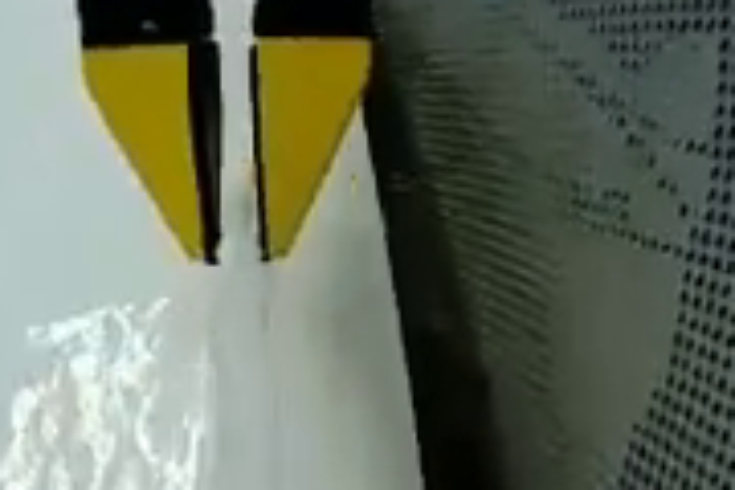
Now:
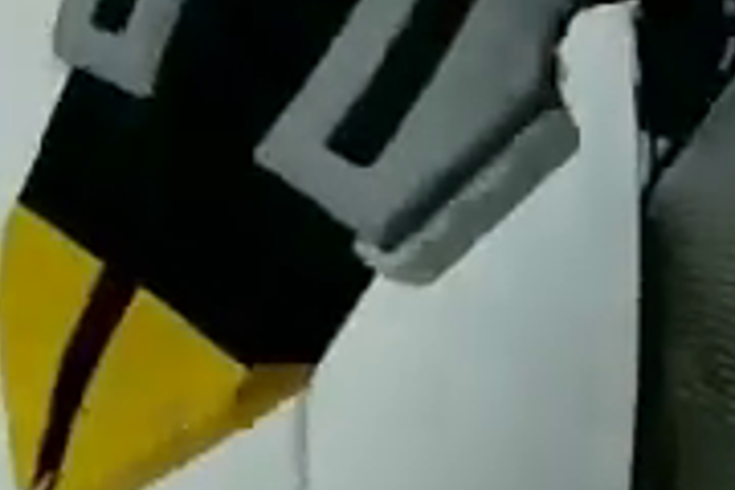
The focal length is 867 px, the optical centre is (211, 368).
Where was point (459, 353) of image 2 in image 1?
hidden
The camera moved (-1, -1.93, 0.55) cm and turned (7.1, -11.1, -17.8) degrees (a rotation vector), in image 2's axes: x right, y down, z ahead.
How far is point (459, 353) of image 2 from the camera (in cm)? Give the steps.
In image 1: hidden, so can't triangulate
Estimated depth ≈ 26.2 cm
